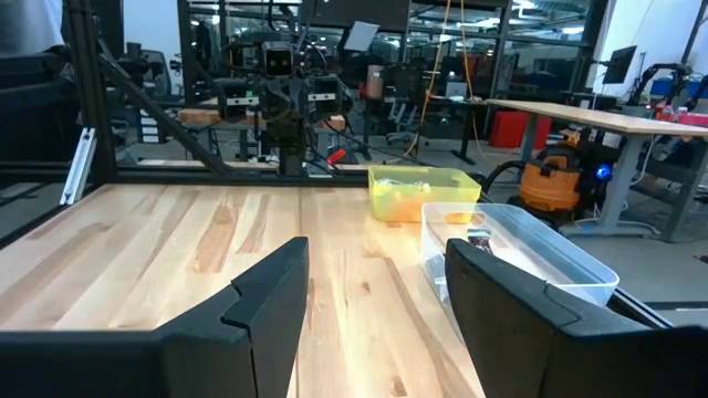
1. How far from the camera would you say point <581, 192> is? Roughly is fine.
Roughly 2.92 m.
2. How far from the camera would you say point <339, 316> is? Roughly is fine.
Roughly 0.37 m.
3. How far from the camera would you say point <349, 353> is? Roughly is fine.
Roughly 0.32 m.
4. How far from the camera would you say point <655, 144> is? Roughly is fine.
Roughly 2.74 m.
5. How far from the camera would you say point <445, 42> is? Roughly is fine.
Roughly 4.60 m.
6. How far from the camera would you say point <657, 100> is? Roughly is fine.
Roughly 3.08 m.
